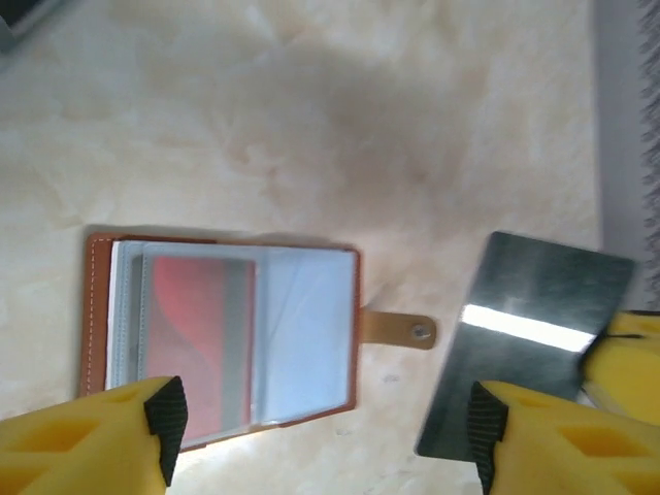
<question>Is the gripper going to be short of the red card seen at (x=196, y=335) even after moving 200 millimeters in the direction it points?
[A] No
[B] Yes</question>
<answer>[A]</answer>
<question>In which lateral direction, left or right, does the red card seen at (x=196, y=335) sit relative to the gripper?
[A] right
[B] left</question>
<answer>[B]</answer>
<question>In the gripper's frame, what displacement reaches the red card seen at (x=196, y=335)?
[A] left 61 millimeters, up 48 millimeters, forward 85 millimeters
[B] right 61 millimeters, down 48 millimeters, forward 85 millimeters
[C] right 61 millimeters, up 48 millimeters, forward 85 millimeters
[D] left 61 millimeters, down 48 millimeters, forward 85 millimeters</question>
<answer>[D]</answer>
